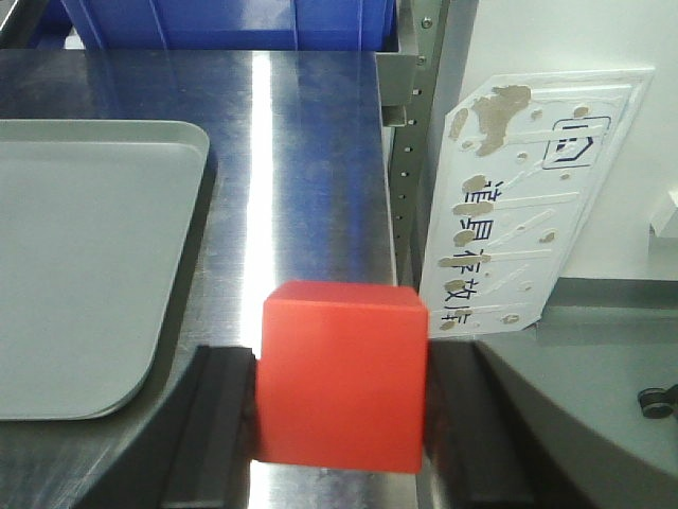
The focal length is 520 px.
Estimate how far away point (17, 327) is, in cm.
31.3
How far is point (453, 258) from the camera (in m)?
1.032
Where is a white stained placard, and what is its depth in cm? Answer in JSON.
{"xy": [531, 145], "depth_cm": 86.1}
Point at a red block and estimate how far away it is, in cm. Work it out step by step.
Position in the image: (342, 368)
Opposite edges: (258, 371), (424, 380)
Size in the image = √((424 − 258)² + (380 − 371)²) = 166 px
Physical size ≈ 3.3 cm
Depth = focal length × physical size / size in the image = 520 × 3.3 / 166 = 10.3 cm
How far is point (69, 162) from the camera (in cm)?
40.5
